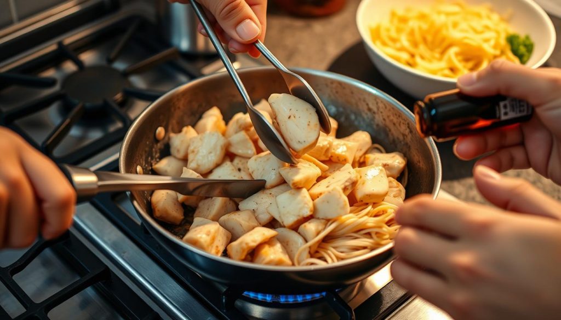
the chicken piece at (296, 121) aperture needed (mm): 35
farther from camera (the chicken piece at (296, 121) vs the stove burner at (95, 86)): stove burner
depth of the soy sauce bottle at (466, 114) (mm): 635
